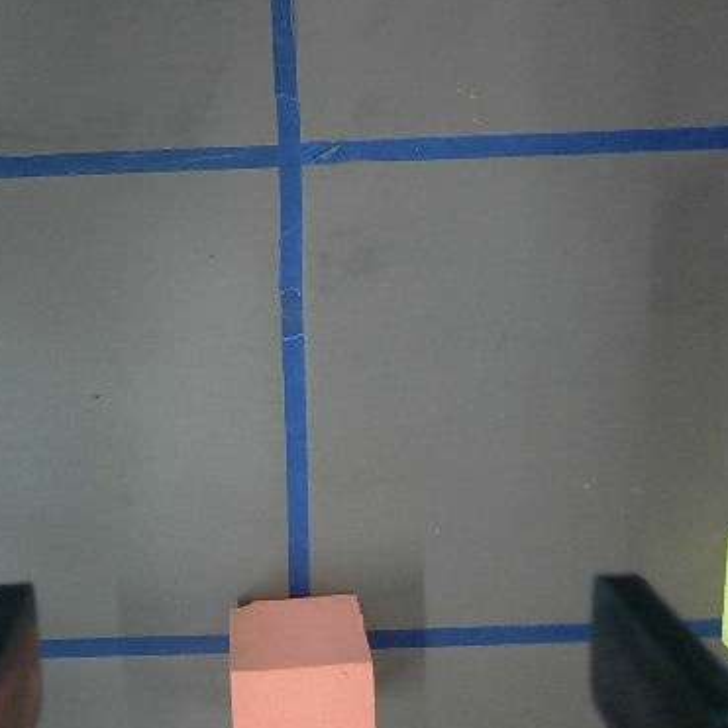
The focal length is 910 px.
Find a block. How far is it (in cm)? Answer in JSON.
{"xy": [301, 658], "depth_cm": 39.0}
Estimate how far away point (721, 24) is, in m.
0.394
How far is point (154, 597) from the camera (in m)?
0.444
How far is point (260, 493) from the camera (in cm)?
43.4
